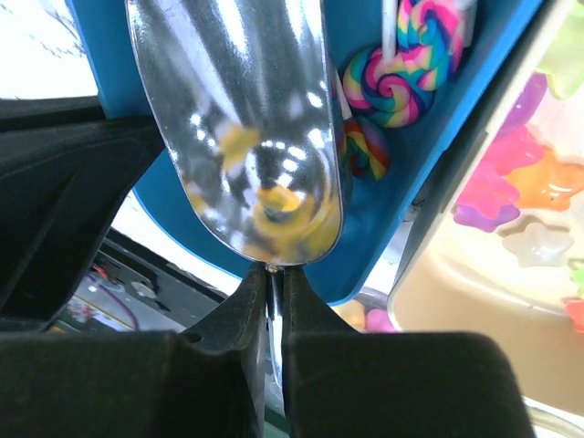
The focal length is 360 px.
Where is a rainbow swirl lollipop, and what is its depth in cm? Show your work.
Pixel: (381, 91)
Endpoints: (352, 59), (416, 120)
Size in the image = sqrt((416 - 352)^2 + (120 - 59)^2) = 88 px
Real size ≈ 2.6 cm
Depth = focal length * real size / size in the image = 360 * 2.6 / 88 = 10.6 cm
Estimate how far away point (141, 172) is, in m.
0.133
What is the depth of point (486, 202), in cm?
11.4
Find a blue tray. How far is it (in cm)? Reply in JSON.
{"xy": [333, 283], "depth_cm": 14.4}
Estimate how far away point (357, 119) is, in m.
0.114
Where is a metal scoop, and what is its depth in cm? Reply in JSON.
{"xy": [238, 75], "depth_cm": 9.2}
